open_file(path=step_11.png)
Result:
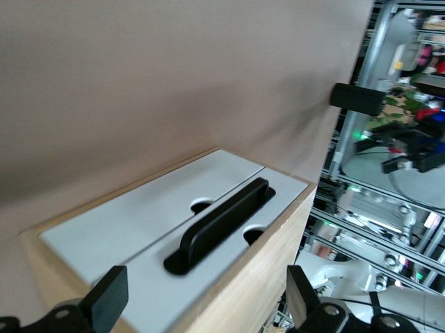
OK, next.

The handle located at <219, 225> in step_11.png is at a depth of 298 mm.
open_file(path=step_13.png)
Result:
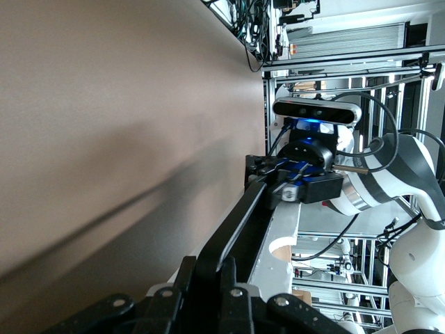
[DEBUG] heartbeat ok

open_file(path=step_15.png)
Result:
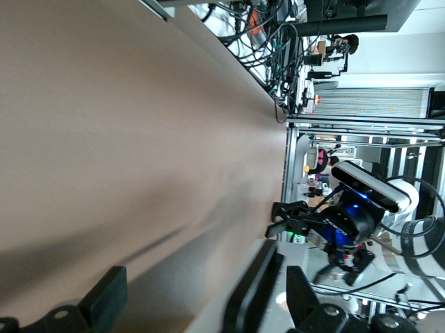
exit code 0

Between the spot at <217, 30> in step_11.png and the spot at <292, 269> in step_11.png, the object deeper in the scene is the spot at <217, 30> in step_11.png.
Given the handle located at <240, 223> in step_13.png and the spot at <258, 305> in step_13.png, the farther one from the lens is the handle located at <240, 223> in step_13.png.
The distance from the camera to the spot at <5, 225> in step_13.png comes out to 184 mm.
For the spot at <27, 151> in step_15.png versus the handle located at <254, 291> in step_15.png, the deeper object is the handle located at <254, 291> in step_15.png.
